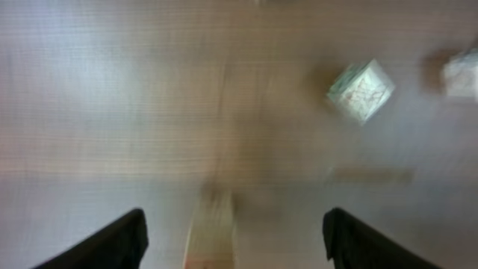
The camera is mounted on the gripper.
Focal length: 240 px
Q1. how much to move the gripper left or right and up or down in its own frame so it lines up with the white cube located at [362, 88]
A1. 9.2 centimetres right and 2.4 centimetres up.

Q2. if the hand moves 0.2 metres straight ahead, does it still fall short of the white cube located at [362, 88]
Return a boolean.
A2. False

